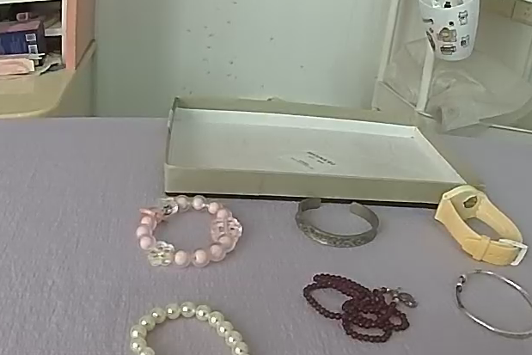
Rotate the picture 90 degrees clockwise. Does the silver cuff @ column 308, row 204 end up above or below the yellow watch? above
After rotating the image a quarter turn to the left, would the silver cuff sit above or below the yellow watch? below
